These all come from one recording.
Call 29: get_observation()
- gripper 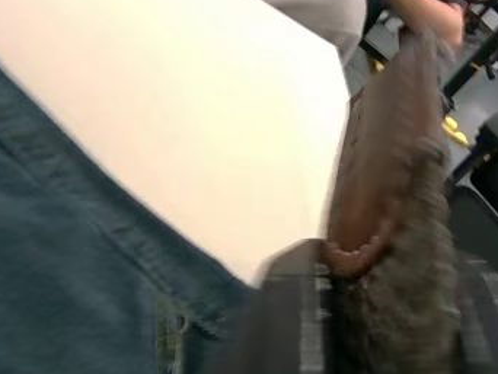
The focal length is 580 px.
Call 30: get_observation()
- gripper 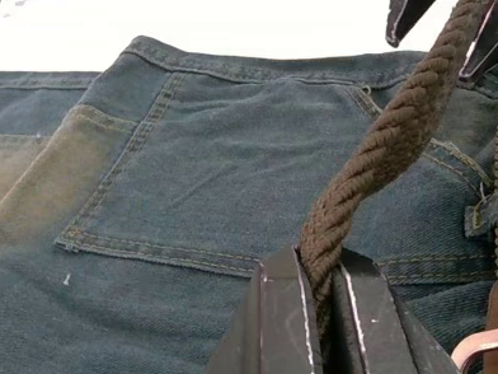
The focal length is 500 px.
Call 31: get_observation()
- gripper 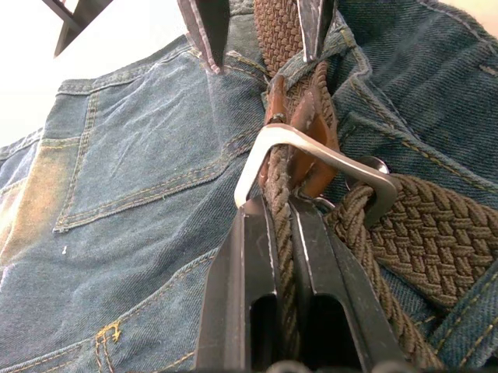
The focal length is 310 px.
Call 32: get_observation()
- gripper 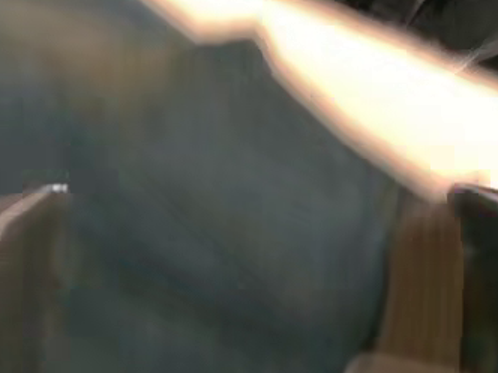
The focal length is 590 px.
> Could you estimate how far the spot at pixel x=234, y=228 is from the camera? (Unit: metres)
0.305 m.
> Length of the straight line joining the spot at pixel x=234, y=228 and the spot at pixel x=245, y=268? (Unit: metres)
0.030 m.
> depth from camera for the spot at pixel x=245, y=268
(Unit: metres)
0.280 m.
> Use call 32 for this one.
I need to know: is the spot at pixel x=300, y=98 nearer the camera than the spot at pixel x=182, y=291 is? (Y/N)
N.
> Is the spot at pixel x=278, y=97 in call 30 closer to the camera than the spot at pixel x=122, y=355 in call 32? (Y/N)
N.
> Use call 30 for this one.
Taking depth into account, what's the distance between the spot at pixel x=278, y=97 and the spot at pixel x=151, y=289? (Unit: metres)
0.148 m.
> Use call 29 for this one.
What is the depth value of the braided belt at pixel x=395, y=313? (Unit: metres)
0.063 m.
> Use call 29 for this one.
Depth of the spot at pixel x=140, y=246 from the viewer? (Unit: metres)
0.222 m.
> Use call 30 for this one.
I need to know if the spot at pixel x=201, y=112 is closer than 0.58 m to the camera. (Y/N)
Y.
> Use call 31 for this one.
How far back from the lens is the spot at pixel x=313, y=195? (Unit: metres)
0.092 m.
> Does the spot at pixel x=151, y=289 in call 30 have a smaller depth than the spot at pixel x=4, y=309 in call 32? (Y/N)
N.
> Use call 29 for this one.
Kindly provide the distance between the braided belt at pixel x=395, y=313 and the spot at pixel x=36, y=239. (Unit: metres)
0.162 m.
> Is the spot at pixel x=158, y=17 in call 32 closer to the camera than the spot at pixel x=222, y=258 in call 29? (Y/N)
N.
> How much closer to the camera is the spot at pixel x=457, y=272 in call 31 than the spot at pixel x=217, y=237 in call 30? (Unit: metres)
0.157 m.
